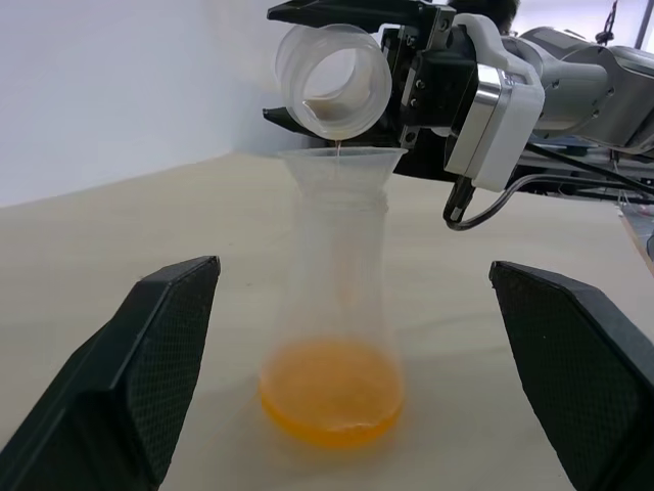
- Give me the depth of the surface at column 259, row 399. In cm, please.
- Roughly 23.9 cm from the viewpoint.
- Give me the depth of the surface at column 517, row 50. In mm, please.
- Looks like 229 mm.
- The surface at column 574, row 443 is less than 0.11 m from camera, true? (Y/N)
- Y
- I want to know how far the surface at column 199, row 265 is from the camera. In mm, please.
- I'd say 89 mm.
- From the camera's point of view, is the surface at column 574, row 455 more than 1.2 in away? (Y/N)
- Y
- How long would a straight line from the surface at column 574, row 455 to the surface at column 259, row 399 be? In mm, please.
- About 198 mm.
